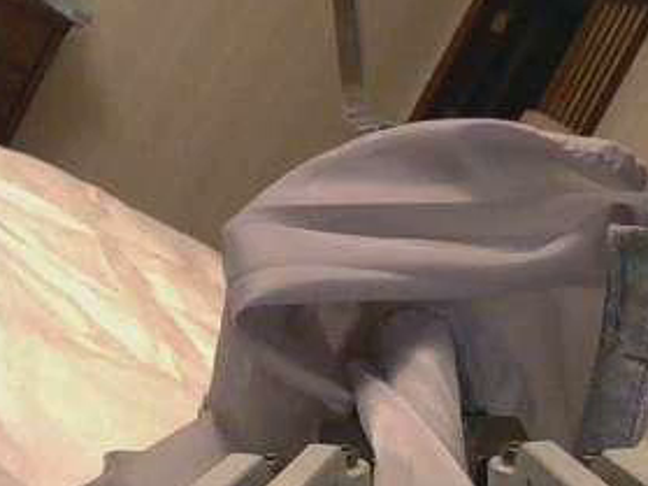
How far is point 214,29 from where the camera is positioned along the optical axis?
147.36 inches

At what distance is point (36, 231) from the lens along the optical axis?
1250 mm

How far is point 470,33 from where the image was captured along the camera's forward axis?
410.9 cm

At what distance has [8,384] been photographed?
718 mm

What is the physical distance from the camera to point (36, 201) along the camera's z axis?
1436 mm

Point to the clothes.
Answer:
(430,261)

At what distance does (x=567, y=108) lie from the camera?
10.771 feet

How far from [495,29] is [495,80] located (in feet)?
0.960

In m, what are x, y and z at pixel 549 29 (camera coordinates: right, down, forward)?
(0.935, -0.888, 3.742)

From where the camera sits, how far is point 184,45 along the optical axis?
3.715 m

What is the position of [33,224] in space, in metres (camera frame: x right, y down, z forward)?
(-0.401, -0.026, 1.284)

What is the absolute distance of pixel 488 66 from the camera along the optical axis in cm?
401.8

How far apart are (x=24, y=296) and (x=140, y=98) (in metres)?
2.874
